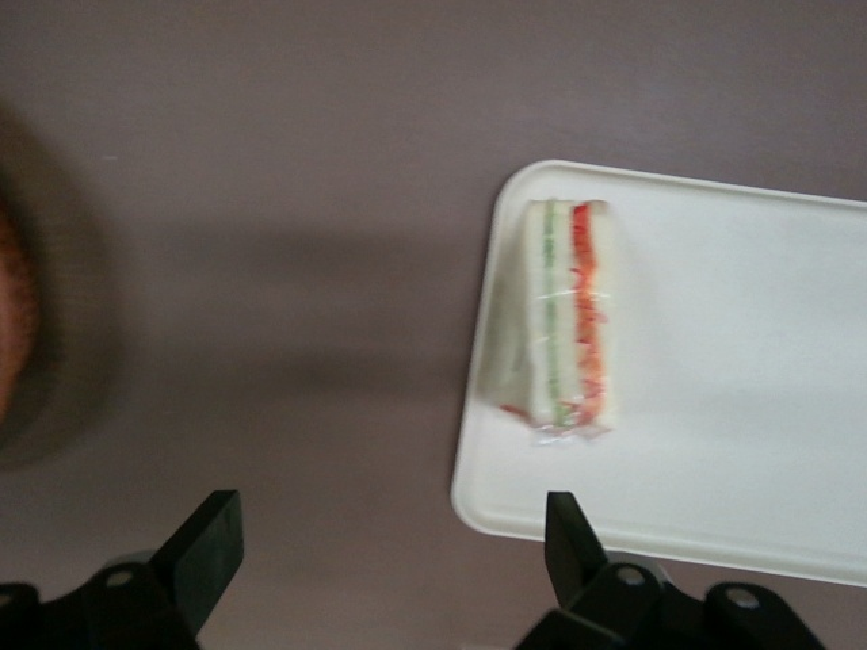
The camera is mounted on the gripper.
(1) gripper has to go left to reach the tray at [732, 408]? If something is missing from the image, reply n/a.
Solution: no
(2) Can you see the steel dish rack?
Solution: no
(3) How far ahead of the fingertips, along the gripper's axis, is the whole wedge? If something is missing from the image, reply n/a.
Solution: 13.5 centimeters
